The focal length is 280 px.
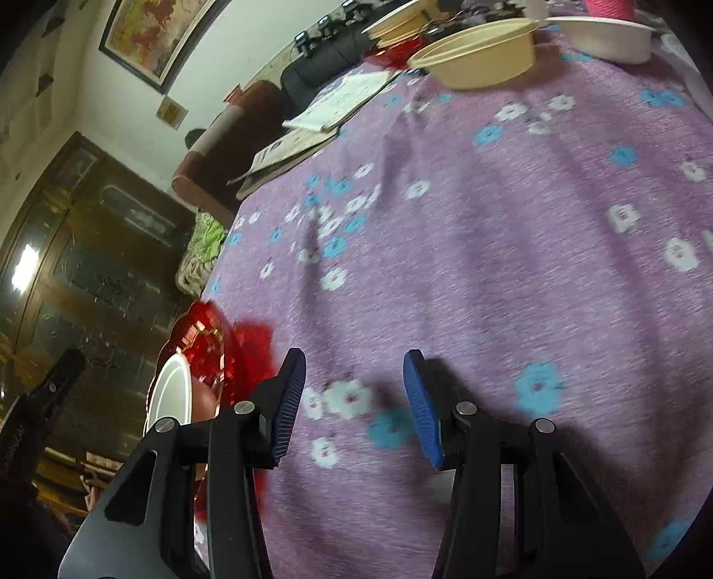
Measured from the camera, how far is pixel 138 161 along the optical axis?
84.37 inches

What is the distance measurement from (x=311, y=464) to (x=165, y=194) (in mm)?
3507

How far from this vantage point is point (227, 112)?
118.7cm

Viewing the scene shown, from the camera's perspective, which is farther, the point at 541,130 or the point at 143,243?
the point at 143,243

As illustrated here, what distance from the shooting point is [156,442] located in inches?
2.24

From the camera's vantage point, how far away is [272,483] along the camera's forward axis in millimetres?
138

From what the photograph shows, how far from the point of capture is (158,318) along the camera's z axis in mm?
2438

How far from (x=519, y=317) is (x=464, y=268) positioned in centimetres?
4.1

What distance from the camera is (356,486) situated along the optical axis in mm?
112

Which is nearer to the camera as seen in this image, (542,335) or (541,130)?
(542,335)

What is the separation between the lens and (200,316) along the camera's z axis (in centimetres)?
23.2

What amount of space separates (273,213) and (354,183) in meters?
0.132

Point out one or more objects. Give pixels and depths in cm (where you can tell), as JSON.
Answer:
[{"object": "table", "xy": [489, 250], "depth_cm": 12.8}, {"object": "cream bowl", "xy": [480, 56]}, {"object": "white bowl", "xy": [600, 35]}, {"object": "plate", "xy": [202, 330], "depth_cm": 23.5}]

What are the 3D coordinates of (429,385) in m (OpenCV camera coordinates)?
(0.027, 0.033, 0.089)

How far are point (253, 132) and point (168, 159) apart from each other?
5.526 ft

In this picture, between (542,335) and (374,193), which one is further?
(374,193)

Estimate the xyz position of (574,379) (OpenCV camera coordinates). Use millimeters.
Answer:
(87, 34, 77)

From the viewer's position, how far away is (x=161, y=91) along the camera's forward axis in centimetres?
138.9
